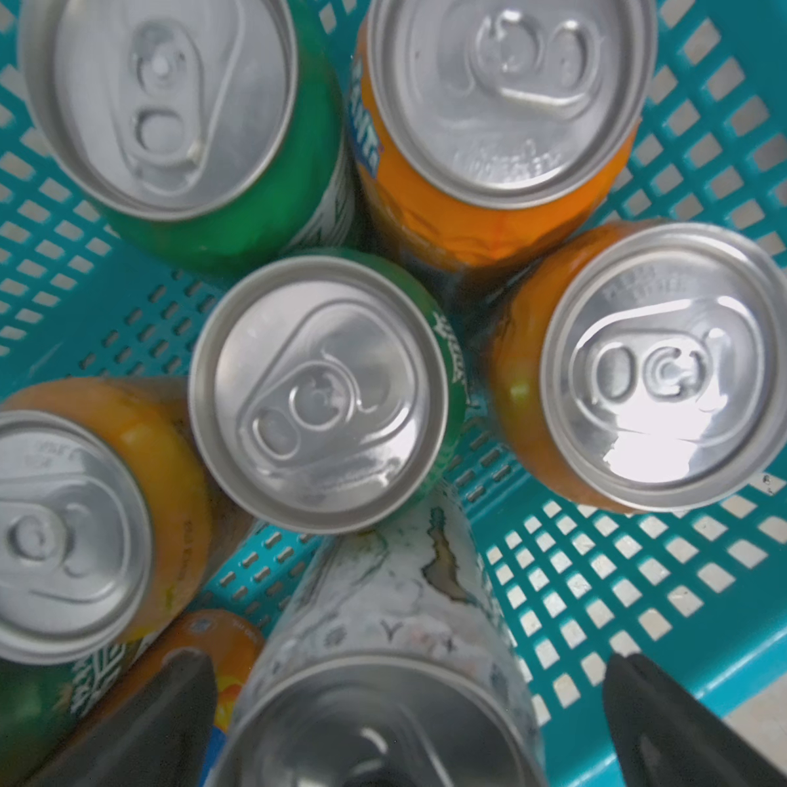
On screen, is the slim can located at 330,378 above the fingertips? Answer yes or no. yes
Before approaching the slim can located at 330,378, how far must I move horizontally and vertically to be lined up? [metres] left by 0.012 metres; up by 0.056 metres
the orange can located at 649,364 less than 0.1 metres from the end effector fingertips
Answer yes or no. yes
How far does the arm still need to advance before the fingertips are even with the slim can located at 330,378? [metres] 0.015 metres
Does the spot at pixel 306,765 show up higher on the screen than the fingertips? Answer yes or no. no
